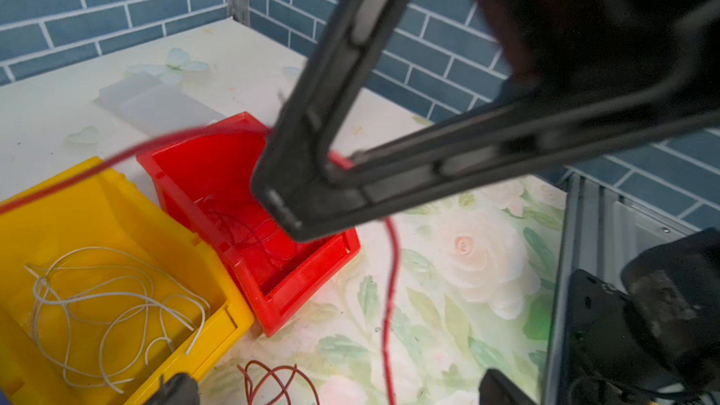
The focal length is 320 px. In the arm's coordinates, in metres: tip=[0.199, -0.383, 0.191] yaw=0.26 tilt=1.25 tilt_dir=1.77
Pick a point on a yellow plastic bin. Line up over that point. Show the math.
Yellow plastic bin: pixel (100, 213)
Going straight down, the gripper lands: below the picture
Error right in the picture ~ -0.182 m
Error up in the picture ~ 0.155 m
Picture right, in the arm's axes = (cos(yaw), sin(yaw)) = (cos(0.26), sin(0.26)) = (0.966, 0.257)
Picture up, in the arm's axes = (-sin(yaw), cos(yaw)) = (-0.257, 0.966)
Move = error right * picture right + error up * picture up = -0.182 * (0.966, 0.257) + 0.155 * (-0.257, 0.966) = (-0.216, 0.103) m
Goal = tip + move = (0.199, -0.383) + (-0.216, 0.103) = (-0.017, -0.280) m
Length of the move = sqrt((-0.216)**2 + 0.103**2) = 0.239 m
Lined up before moving (within 0.02 m)? 0.239 >= 0.02, so no
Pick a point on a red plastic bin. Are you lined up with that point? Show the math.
Red plastic bin: pixel (199, 171)
Going straight down, the gripper lands: below the picture
Error right in the picture ~ -0.114 m
Error up in the picture ~ 0.212 m
Picture right, in the arm's axes = (cos(yaw), sin(yaw)) = (cos(0.26), sin(0.26)) = (0.966, 0.257)
Picture up, in the arm's axes = (-sin(yaw), cos(yaw)) = (-0.257, 0.966)
Move = error right * picture right + error up * picture up = -0.114 * (0.966, 0.257) + 0.212 * (-0.257, 0.966) = (-0.165, 0.175) m
Goal = tip + move = (0.199, -0.383) + (-0.165, 0.175) = (0.034, -0.208) m
Length of the move = sqrt((-0.165)**2 + 0.175**2) = 0.241 m
Lined up (within 0.02 m)? 0.241 >= 0.02, so no
